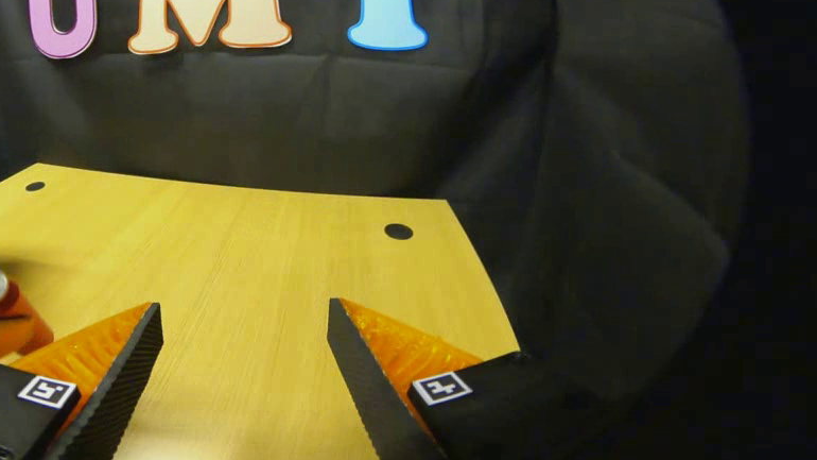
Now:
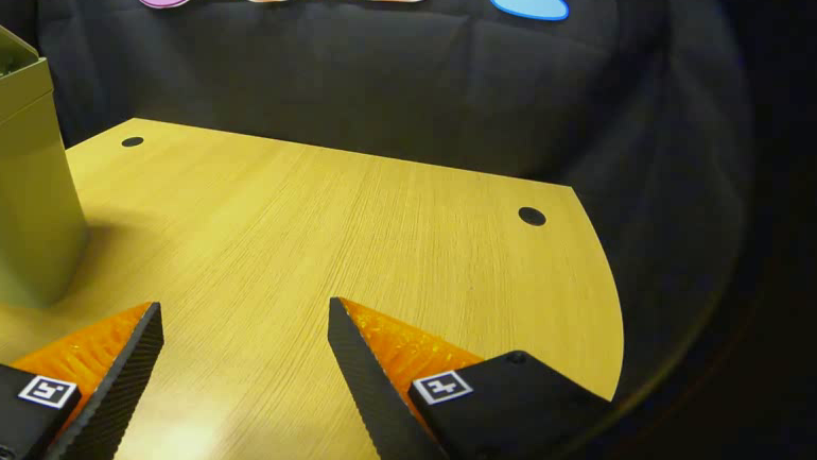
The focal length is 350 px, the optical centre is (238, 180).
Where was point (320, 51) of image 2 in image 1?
[196, 97]
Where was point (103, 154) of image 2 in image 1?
[9, 199]
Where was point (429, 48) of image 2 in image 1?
[293, 88]
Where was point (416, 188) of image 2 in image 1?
[285, 214]
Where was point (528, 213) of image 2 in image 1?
[395, 228]
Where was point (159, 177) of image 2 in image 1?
[60, 218]
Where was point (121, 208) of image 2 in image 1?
[26, 246]
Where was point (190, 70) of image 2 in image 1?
[83, 117]
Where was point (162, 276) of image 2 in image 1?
[70, 305]
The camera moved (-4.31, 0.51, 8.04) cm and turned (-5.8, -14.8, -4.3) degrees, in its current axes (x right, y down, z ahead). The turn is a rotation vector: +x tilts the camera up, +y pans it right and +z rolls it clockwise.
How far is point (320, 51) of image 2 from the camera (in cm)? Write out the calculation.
Match in image 1: (196, 97)
Lens distortion: too large to triangulate
Depth by eye ≈ 59.2 cm
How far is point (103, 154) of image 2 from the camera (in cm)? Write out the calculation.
Match in image 1: (9, 199)
Lens distortion: too large to triangulate
Depth by eye ≈ 69.0 cm
